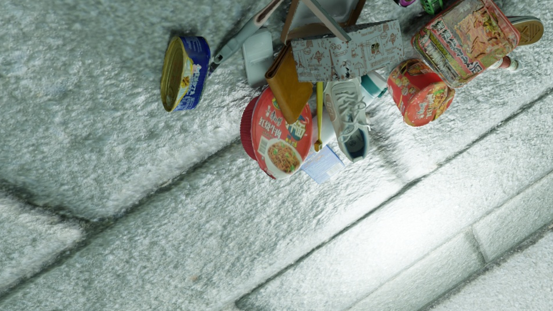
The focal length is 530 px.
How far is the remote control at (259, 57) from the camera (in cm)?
99.8
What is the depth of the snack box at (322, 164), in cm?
132.4
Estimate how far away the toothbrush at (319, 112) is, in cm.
112.4
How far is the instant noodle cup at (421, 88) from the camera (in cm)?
124.1
